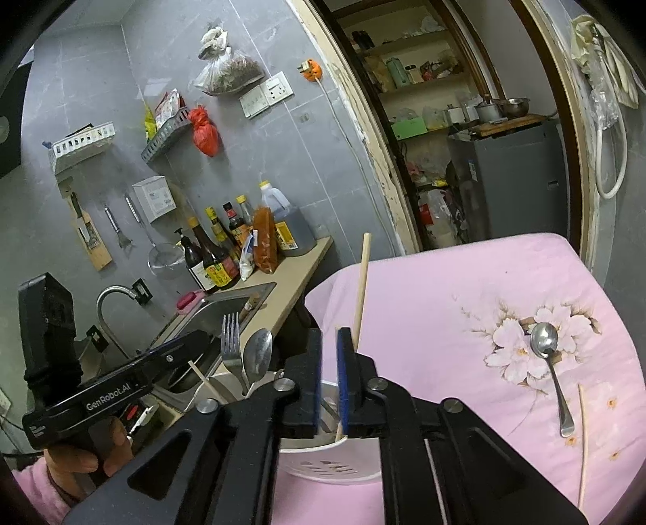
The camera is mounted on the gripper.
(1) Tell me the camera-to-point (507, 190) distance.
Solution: ~81.6 cm
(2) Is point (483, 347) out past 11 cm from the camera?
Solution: yes
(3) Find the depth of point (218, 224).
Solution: ~81.3 cm
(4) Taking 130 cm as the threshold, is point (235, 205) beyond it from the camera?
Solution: no
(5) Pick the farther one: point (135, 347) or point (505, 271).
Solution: point (135, 347)
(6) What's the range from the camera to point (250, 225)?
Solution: ~84.8 cm
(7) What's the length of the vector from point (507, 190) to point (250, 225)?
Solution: ~107.2 cm
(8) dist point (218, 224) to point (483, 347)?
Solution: ~84.4 cm
